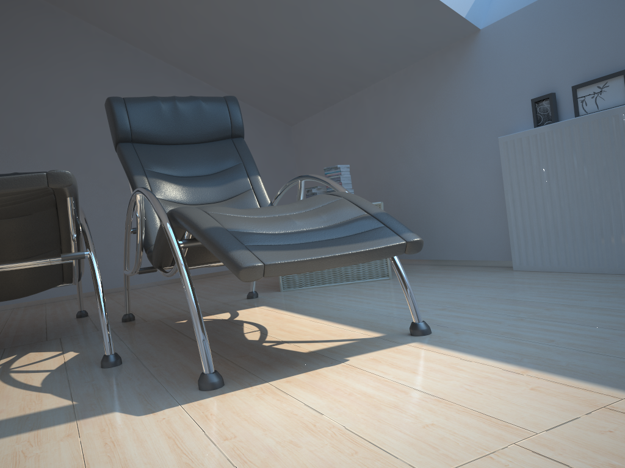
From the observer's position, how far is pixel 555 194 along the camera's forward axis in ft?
9.51

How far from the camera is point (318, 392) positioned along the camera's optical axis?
1404 mm

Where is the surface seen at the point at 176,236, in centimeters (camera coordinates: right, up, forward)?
(-45, -1, 179)

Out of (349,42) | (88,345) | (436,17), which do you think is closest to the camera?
(88,345)

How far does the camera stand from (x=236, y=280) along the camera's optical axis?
4841mm

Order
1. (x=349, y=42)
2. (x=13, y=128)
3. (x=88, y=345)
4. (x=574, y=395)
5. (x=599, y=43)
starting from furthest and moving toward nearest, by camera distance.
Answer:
(x=13, y=128)
(x=349, y=42)
(x=599, y=43)
(x=88, y=345)
(x=574, y=395)

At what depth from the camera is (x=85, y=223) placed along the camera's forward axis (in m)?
2.36

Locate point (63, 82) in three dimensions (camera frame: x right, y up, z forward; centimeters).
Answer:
(-228, 139, 496)

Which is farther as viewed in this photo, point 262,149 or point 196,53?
point 262,149

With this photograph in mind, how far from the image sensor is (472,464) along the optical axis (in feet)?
3.01

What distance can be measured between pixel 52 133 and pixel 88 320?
7.73 ft

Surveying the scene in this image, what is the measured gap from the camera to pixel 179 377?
1.72 meters

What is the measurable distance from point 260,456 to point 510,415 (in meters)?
0.51

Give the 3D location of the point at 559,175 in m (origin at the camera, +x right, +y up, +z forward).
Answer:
(1.31, 0.31, 2.86)

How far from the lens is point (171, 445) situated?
1.16m

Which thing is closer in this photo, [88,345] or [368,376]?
[368,376]

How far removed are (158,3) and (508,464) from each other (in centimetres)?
437

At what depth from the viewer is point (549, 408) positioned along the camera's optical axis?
1.11 metres

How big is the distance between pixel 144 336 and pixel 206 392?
114 centimetres

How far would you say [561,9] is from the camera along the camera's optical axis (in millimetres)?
2870

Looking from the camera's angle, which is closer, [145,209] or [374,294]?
[145,209]

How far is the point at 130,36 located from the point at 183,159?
2.75 metres

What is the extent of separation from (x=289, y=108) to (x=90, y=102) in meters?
1.90
